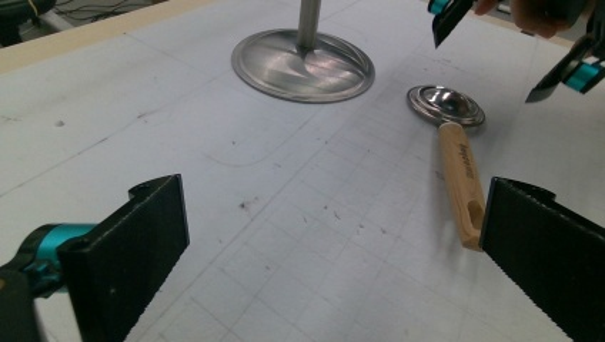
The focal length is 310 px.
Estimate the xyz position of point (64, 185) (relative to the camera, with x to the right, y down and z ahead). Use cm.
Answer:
(-14.9, 0.9, 19.2)

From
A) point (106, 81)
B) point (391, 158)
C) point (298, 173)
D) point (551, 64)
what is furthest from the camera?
point (551, 64)

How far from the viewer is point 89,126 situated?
0.230 metres

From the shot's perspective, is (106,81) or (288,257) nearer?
(288,257)

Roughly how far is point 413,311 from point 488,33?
44.6cm

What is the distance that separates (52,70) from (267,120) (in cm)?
19.8

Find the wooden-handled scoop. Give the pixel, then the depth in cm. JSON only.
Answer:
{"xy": [458, 151], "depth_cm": 22.1}

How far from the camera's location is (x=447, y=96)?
0.305m

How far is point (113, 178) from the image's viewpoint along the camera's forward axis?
0.654 ft

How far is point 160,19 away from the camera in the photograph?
1.209 feet

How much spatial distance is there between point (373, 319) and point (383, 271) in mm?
28

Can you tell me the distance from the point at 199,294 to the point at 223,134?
12.3 cm

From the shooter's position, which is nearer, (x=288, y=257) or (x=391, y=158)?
(x=288, y=257)

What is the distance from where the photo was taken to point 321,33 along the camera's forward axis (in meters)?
0.365

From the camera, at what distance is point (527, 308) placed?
17.0 cm

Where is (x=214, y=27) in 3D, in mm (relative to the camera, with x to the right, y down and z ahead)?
(-103, -167, 360)

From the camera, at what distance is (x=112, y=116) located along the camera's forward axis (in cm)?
23.9

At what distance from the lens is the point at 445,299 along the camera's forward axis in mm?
169
